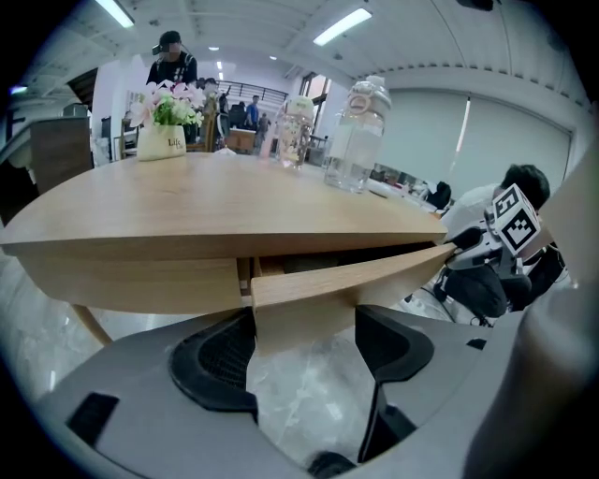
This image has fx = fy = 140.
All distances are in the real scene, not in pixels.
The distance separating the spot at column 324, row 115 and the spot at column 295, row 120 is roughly 4.892m.
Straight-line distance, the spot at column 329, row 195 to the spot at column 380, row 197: 0.153m.
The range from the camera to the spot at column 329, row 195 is 0.160m.
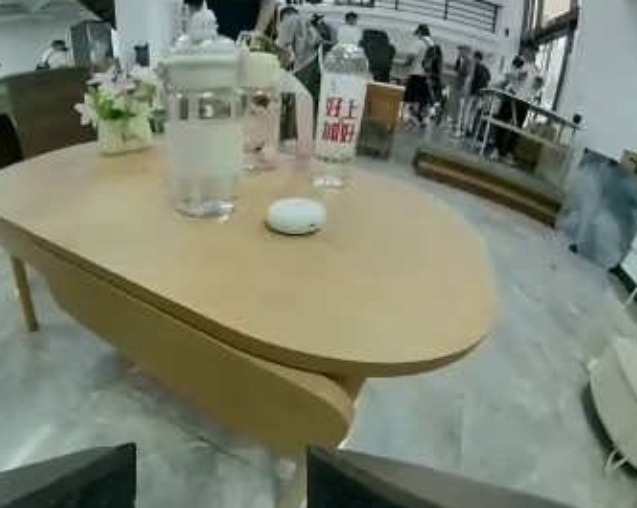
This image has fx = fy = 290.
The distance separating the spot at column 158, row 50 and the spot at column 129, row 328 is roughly 4.502m.
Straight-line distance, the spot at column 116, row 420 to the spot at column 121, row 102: 0.669m.
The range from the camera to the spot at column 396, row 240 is 0.329m.
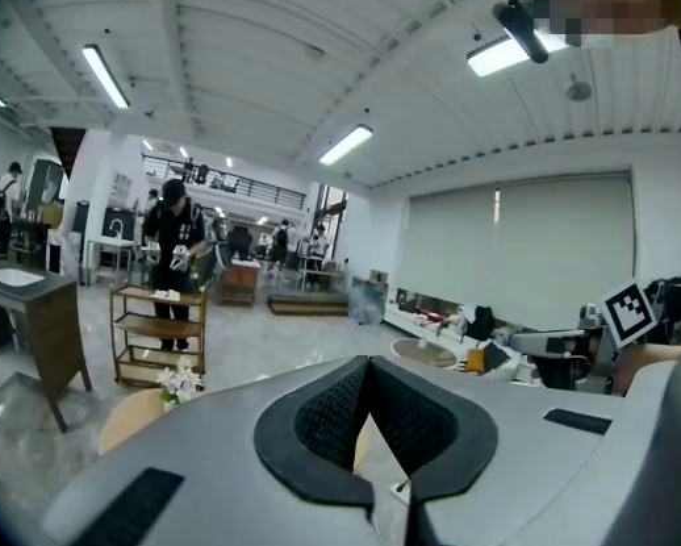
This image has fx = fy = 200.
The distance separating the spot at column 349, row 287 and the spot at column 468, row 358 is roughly 3.135m.
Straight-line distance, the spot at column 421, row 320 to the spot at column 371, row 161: 2.776m.
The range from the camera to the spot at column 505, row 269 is 2.072m.
